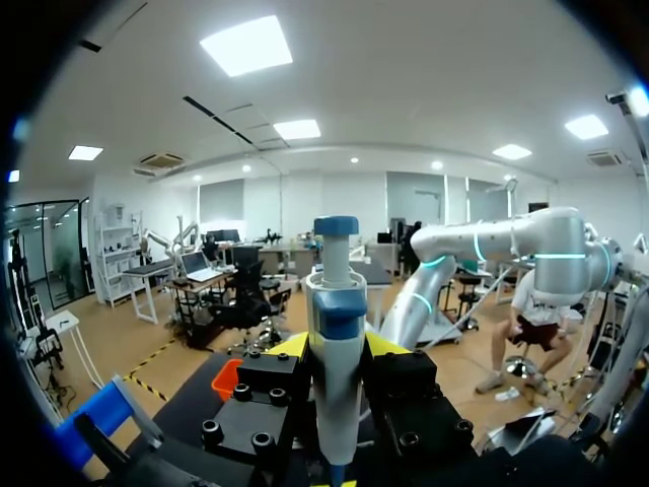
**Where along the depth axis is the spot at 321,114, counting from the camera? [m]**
Around 2.298m.

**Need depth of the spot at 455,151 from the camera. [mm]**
Roughly 3283mm from the viewpoint.

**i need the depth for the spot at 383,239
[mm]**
The depth is 4976mm.

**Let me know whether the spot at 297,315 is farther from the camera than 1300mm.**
Yes.

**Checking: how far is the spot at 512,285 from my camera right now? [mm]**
Estimated at 3252mm.

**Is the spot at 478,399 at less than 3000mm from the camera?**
Yes.

